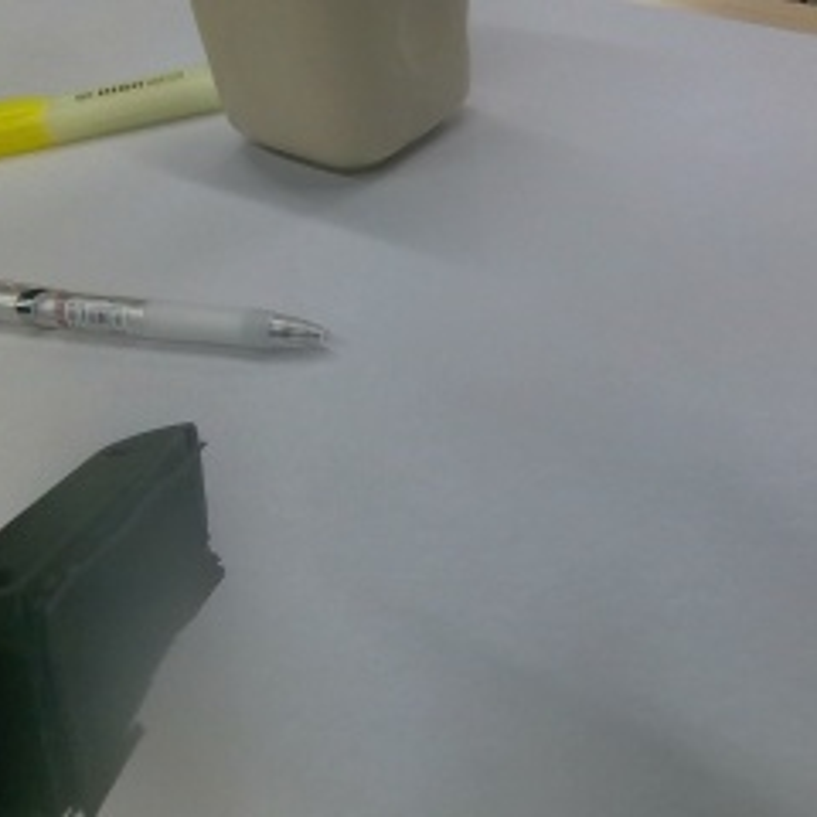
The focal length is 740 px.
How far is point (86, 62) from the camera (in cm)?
37.1
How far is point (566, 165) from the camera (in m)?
0.272
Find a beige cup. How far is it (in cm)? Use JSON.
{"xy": [342, 73], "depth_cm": 24.4}
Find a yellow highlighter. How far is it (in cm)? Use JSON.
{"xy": [11, 127], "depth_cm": 30.2}
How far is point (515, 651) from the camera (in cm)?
14.4
